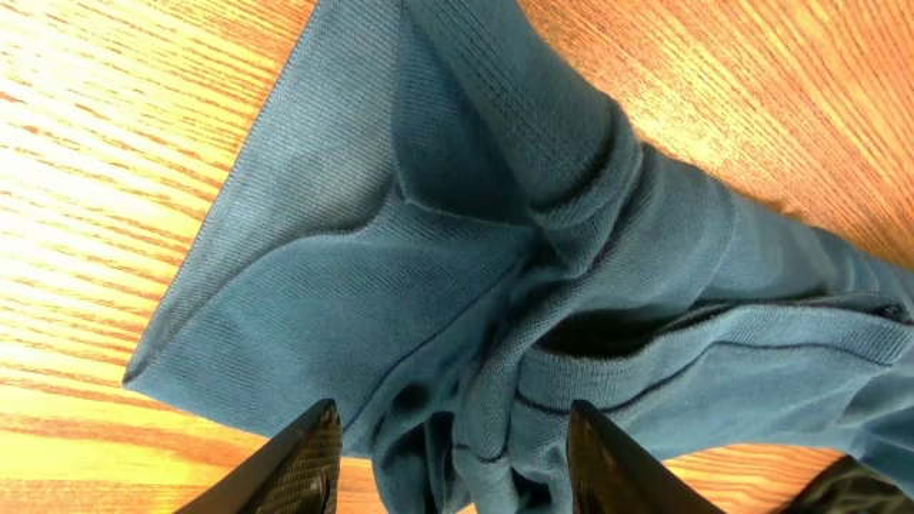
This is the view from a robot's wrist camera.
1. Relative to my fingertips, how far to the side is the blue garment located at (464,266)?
Just about 0.3 centimetres to the right.
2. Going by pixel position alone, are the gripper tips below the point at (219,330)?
Yes.
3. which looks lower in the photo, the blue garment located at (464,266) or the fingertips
The fingertips are lower in the photo.
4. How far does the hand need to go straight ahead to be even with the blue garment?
Approximately 7.4 centimetres.
